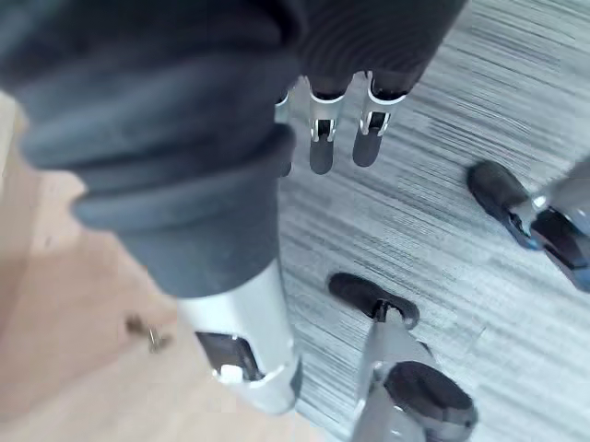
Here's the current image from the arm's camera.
Relative to the camera, the spot at pixel 203,223 sits at a depth of seventy-two millimetres.
The estimated depth of the spot at pixel 26,191 from the camera is five hundred sixty-six millimetres.
From the viewpoint of this photo, the spot at pixel 340,383 is six hundred forty-two millimetres away.
The spot at pixel 551,77 is more remote from the camera than the spot at pixel 32,164 by three hundred ninety-two millimetres.
The z-distance from the camera to the spot at pixel 375,266 is five hundred eighty-seven millimetres.
The z-distance from the camera to the spot at pixel 414,217 is five hundred fifty-two millimetres.
